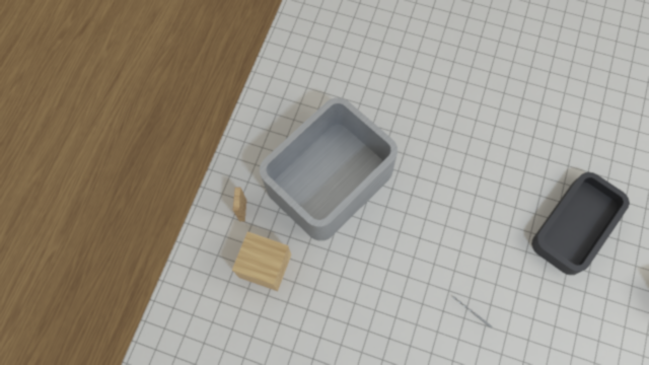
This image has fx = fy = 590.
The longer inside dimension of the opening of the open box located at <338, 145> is 0.130 metres.
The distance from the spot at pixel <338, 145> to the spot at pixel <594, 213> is 0.336 metres.
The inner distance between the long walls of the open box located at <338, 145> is 0.097 metres.
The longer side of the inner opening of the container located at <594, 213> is 0.110 metres.
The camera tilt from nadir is 20 degrees.
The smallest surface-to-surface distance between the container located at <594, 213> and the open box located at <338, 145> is 0.193 metres.
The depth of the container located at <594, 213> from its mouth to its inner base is 0.018 metres.
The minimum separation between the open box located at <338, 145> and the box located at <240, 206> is 0.028 metres.
